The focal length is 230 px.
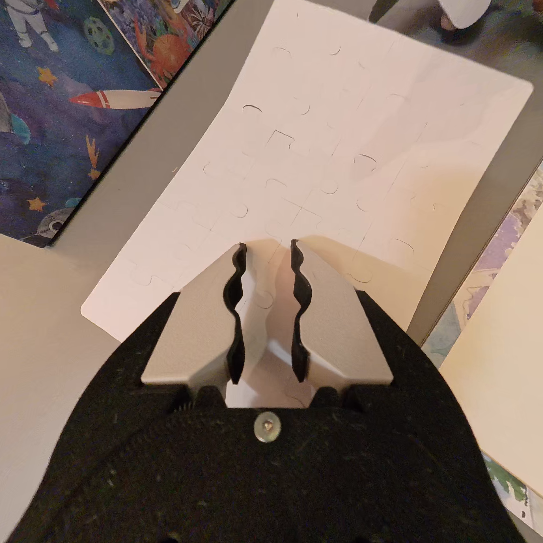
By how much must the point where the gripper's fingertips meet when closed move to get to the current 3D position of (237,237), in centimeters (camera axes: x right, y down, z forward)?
(-2.4, -0.9, 0.4)

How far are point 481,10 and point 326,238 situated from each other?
0.19m

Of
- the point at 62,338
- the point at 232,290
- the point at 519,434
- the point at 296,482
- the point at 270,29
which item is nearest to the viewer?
the point at 296,482

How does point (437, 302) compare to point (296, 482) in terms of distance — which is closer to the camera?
point (296, 482)

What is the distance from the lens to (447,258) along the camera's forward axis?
14.6 cm

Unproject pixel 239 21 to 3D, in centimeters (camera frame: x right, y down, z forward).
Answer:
(-2.8, -21.9, 19.9)

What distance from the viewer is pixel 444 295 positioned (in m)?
0.14

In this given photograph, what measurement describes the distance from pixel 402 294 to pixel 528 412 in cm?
8.8

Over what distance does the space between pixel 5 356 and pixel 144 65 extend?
22.2cm

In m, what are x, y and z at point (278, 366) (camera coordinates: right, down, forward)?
(0.004, 0.057, 0.138)

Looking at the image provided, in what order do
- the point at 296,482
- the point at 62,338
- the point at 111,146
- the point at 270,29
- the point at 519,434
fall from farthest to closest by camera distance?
the point at 270,29, the point at 111,146, the point at 62,338, the point at 519,434, the point at 296,482

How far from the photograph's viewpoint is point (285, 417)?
0.170 ft

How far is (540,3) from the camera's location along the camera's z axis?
0.15 metres

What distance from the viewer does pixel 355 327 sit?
7.9cm

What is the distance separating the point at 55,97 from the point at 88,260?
100mm

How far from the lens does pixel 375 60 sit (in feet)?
0.59

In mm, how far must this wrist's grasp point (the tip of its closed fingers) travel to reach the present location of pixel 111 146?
143

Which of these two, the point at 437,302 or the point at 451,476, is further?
the point at 437,302

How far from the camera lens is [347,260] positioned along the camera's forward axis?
0.15 m

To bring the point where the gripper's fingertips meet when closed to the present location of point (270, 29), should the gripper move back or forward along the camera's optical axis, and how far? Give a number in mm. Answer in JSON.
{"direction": "forward", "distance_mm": 43}

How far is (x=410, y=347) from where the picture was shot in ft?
0.24

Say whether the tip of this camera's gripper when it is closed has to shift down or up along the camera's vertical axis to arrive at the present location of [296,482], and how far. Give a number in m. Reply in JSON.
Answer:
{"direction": "down", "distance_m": 0.054}

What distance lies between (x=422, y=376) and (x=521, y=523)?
0.14 metres

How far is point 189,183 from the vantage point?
0.17m

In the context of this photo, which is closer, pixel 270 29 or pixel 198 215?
pixel 198 215

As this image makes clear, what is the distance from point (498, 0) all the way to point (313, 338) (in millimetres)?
320

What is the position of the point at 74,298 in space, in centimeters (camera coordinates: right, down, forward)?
(-13.3, 1.8, 15.4)
